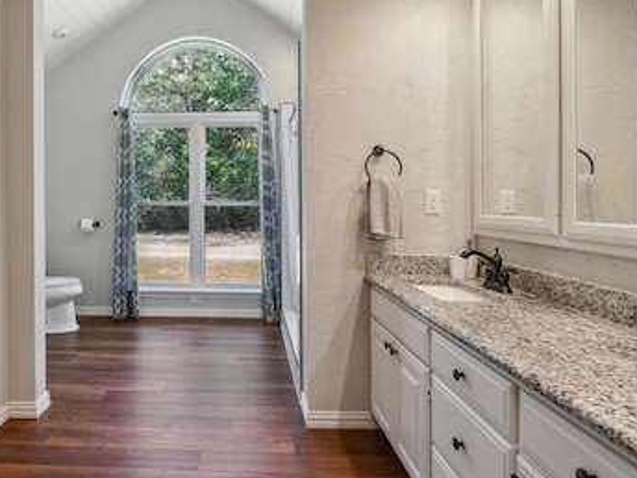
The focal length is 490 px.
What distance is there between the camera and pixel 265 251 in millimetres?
4822

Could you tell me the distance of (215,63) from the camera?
4.98 m

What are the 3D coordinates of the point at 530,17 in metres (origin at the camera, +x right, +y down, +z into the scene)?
(0.81, -0.88, 2.17)

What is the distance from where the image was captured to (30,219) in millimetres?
2320

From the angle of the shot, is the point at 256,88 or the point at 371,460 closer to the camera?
the point at 371,460

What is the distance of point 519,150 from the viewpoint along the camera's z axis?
2.25 metres

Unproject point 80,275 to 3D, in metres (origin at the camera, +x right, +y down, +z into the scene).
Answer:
(-2.44, 0.37, 4.67)

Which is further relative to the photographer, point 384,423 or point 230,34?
point 230,34

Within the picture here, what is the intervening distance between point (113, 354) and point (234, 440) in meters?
1.63

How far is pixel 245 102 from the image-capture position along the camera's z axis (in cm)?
504

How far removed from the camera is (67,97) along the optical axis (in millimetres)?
4603

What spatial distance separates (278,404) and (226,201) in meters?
2.74

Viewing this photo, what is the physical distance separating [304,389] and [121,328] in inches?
92.2

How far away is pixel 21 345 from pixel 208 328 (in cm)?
215

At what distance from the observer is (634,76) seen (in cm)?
168

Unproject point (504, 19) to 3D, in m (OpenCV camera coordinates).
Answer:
(0.77, -0.95, 2.35)

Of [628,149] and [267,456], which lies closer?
[628,149]

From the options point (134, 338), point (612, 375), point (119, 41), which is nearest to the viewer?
point (612, 375)

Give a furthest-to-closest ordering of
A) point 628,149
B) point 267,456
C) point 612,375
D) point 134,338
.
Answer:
point 134,338, point 267,456, point 628,149, point 612,375

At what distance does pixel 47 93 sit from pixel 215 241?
7.41ft

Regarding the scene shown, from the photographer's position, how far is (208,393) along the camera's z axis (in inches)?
113

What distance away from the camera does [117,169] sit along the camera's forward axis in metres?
4.60

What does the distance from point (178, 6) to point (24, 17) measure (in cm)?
268
